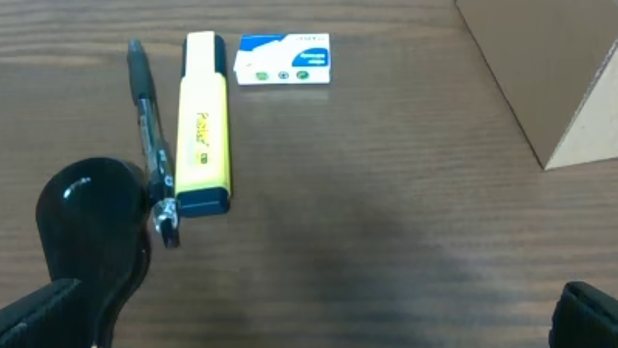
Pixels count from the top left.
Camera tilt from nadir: 33 deg
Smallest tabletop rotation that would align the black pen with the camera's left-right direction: 71 deg
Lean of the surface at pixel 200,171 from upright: 86 deg
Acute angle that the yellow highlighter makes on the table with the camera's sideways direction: 83 deg
